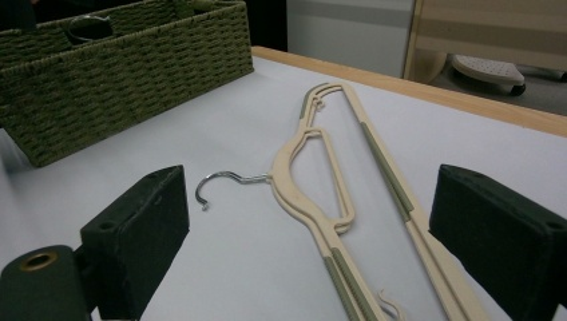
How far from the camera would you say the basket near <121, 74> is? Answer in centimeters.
Estimated at 39.5 centimetres.
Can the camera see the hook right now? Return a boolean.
true
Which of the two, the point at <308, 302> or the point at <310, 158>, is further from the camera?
The point at <310, 158> is the more distant one.
